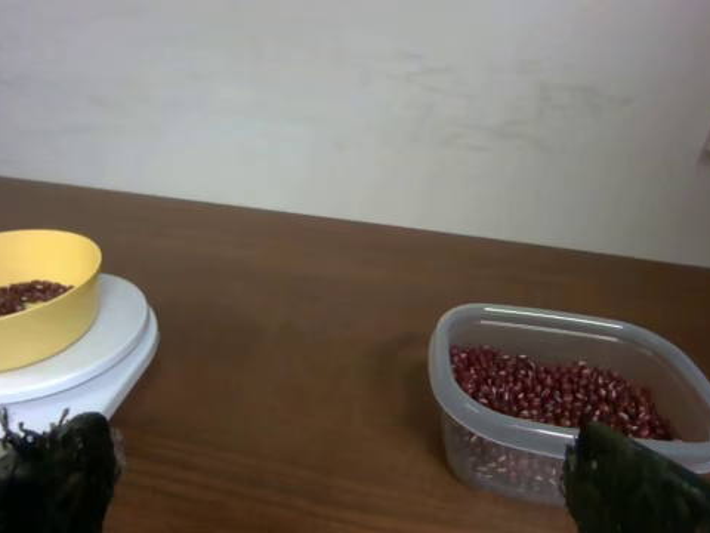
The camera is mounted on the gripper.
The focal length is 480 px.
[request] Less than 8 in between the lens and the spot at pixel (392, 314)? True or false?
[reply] False.
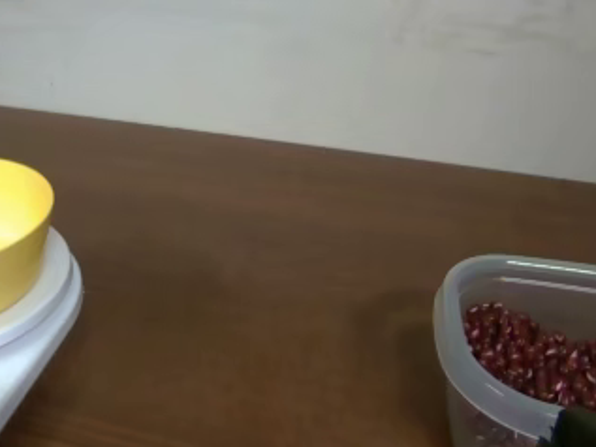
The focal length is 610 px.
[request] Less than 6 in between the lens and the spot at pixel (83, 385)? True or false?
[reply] False.
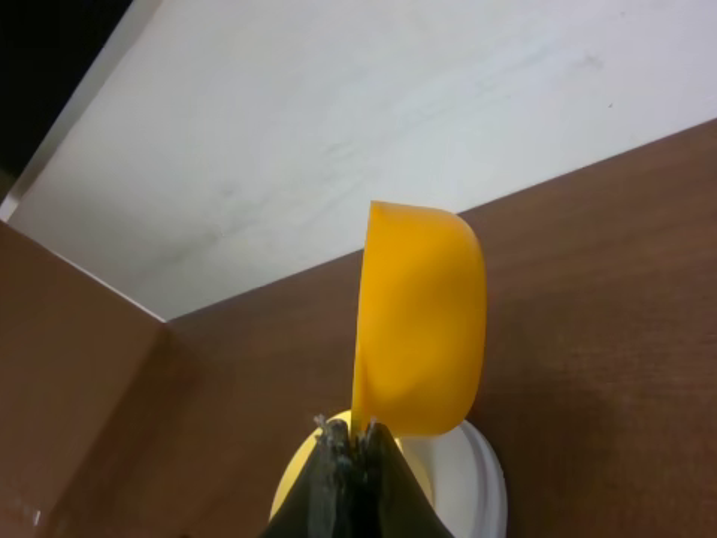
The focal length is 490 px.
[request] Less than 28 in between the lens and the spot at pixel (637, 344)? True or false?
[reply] True.
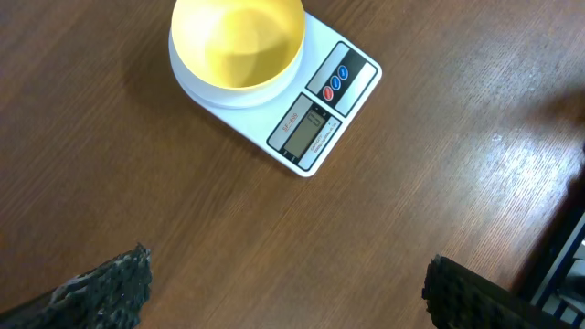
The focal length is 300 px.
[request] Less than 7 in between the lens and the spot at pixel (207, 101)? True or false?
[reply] False.
